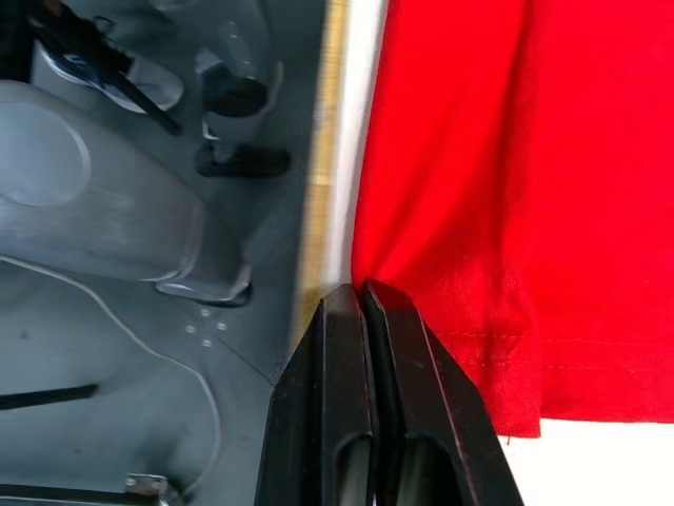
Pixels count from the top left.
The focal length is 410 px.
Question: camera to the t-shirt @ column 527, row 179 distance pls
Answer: 10.4 centimetres

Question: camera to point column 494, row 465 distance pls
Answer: 5.6 centimetres

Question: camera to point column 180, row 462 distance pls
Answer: 77.8 centimetres

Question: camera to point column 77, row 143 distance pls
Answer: 22.9 centimetres

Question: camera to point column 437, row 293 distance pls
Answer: 9.8 centimetres

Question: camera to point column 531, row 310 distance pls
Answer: 9.7 centimetres

